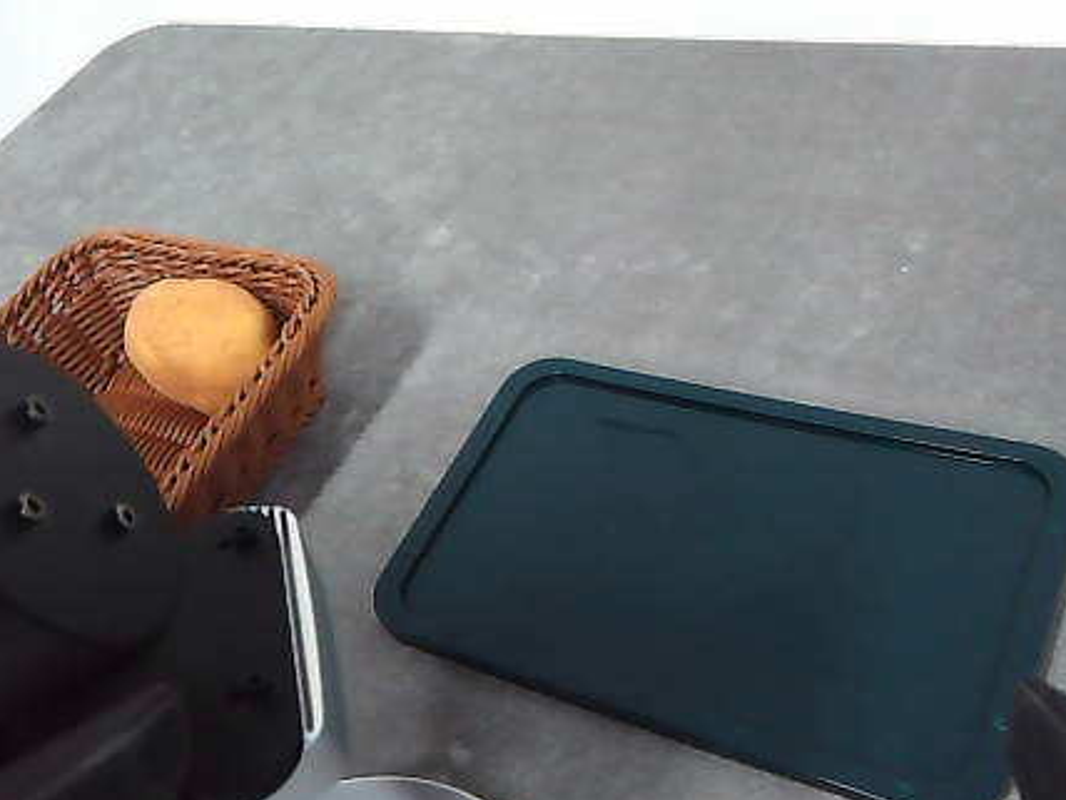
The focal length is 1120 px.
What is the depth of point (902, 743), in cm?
39.7
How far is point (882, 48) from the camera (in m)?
0.67
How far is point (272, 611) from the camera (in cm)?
24.9
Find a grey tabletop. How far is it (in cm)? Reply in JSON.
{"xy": [775, 180], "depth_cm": 61.7}
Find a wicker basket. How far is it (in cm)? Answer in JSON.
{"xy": [255, 380], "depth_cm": 51.9}
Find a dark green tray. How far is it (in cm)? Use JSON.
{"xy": [738, 579], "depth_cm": 45.7}
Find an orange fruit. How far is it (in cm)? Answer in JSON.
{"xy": [193, 337], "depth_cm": 54.0}
